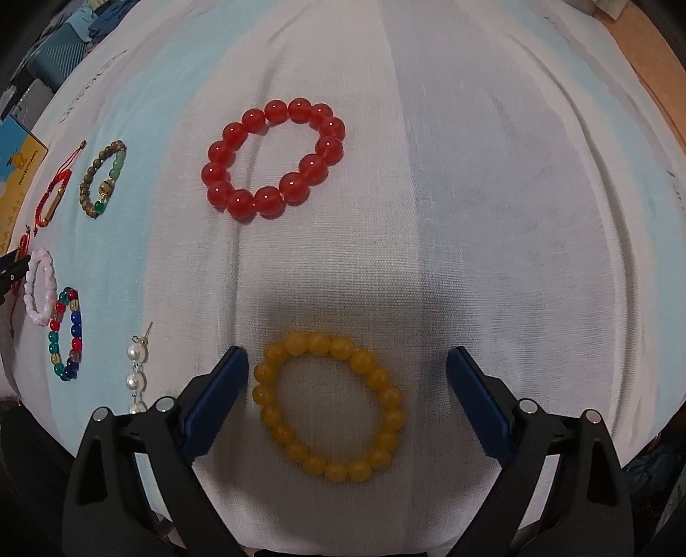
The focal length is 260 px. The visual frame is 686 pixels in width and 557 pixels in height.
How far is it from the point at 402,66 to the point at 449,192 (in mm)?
112

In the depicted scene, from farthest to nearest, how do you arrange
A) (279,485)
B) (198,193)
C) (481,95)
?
(481,95) > (198,193) > (279,485)

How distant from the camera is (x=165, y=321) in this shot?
10.6 cm

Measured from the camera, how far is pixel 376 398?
0.329 ft

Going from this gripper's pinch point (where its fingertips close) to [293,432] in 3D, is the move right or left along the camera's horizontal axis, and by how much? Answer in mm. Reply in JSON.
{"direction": "left", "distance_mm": 25}

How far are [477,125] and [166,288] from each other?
0.649 ft

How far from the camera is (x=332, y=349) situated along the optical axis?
0.336ft

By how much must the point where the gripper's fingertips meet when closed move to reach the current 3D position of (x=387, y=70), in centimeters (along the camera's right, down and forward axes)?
(2.4, -17.9, 0.9)

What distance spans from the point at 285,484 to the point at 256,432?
3.0 cm

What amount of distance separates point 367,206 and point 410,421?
0.316 ft

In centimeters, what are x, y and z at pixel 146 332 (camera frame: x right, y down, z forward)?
(-10.5, 2.8, 10.4)

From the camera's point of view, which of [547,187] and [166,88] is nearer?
[547,187]

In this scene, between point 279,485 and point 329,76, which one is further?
point 329,76

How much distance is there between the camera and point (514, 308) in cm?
10.8

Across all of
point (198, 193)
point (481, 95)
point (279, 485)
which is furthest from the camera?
point (481, 95)

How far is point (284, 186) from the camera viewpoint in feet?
0.37

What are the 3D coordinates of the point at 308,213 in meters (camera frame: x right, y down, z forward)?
(-0.019, -0.030, 0.115)

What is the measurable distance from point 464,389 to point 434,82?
0.606ft

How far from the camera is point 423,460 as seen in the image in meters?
0.09

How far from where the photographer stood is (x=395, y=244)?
11.3cm

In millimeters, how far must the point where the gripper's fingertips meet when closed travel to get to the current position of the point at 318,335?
32

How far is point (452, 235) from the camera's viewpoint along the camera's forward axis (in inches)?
4.49

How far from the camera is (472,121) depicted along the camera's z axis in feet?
0.43

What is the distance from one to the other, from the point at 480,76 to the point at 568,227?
13.5cm

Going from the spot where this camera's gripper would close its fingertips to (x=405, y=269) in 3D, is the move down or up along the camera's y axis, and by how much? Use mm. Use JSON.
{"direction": "up", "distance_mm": 40}

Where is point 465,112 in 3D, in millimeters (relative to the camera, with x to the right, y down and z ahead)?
(73, -106, 132)

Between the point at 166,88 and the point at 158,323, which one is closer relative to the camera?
the point at 158,323
